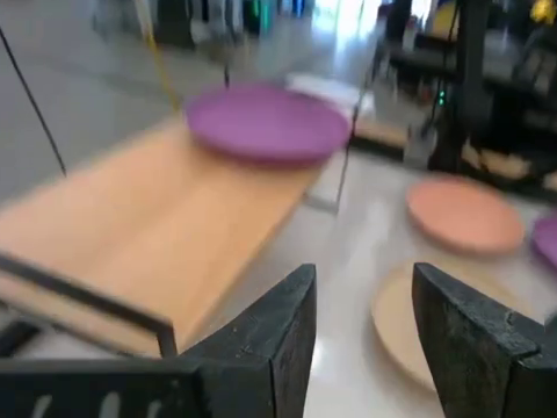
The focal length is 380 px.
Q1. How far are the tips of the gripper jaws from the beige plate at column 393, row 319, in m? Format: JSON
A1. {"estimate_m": 0.336}

